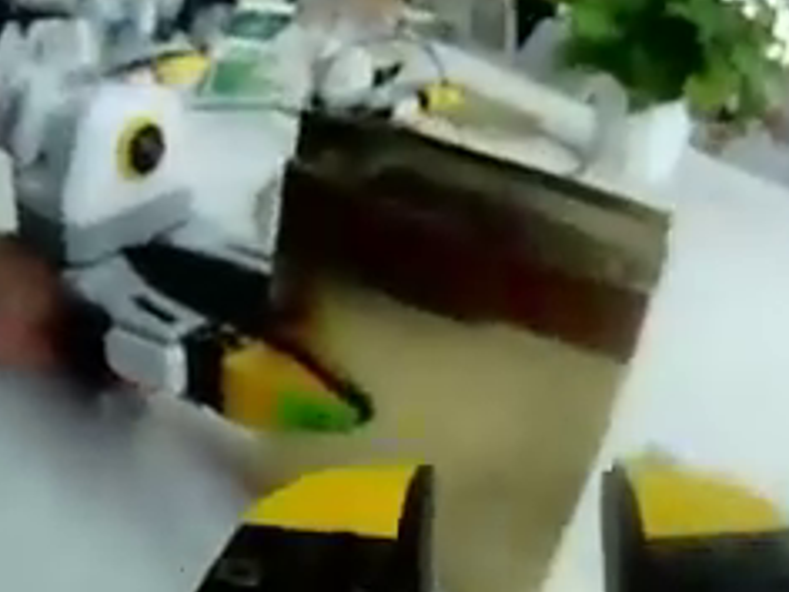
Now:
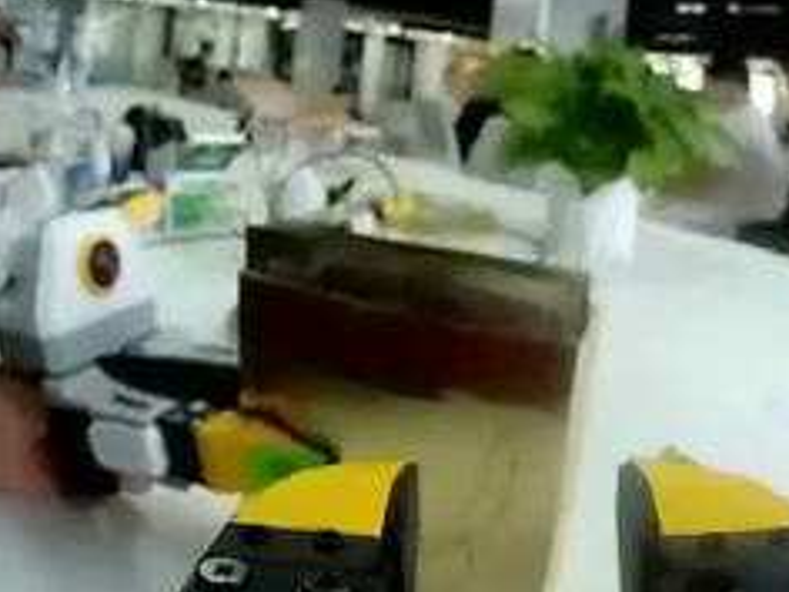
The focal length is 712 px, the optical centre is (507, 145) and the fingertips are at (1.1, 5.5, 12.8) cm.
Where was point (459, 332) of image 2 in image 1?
[518, 262]
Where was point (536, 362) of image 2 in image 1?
[593, 303]
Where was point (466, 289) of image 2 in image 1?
[534, 220]
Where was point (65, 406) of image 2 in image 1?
[84, 303]
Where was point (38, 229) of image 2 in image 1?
[78, 101]
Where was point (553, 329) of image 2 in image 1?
[623, 278]
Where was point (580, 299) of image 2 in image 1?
[655, 242]
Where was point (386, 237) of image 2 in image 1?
[434, 134]
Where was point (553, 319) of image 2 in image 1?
[625, 267]
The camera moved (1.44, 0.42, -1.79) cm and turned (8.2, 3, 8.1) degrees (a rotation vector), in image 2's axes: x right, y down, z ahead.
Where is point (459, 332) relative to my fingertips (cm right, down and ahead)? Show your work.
In image 1: (518, 262)
Lens distortion: small
Corrected for the turn = (518, 262) rotated by (-8.2, -3, -8.1) degrees = (505, 369)
Shift in x = 505 - 459 = 46 px
Pixels from centre = 505 - 507 = -2 px
Depth = (focal length × move right - pixels from centre × move ahead) / shift = (712 × 1.44 - (-2) × (-1.79)) / 46 = (1025.28 - 3.58) / 46 = 1021.7 / 46 = 22.2 cm
Right of the camera ≈ -1.5 cm
Down from the camera ≈ 6.0 cm
From the fingertips = (right, down, depth) - fingertips = (-1.5, 6.0, 22.2) - (1.1, 5.5, 12.8) = (-2.6, 0.5, 9.4) cm
Is that point where the fingertips would close? no
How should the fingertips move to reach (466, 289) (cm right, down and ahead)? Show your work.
In image 1: (534, 220)
Lens distortion: small
Corrected for the turn = (534, 220) rotated by (-8.2, -3, -8.1) degrees = (515, 323)
Shift in x = 515 - 466 = 49 px
Pixels from centre = 515 - 507 = 8 px
Depth = (focal length × move right - pixels from centre × move ahead) / shift = (712 × 1.44 - 8 × (-1.79)) / 49 = (1025.28 - (-14.32)) / 49 = 1039.6 / 49 = 21.2 cm
Right of the camera = (x - centre x) × depth / focal length = (466 - 507) × 21.2 / 712 = -1.2 cm
Down from the camera = (y - centre y) × depth / focal length = (289 - 145) × 21.2 / 712 = 4.3 cm
From the fingertips = (right, down, depth) - fingertips = (-1.2, 4.3, 21.2) - (1.1, 5.5, 12.8) = (-2.3, -1.2, 8.4) cm
Is that point where the fingertips would close? no
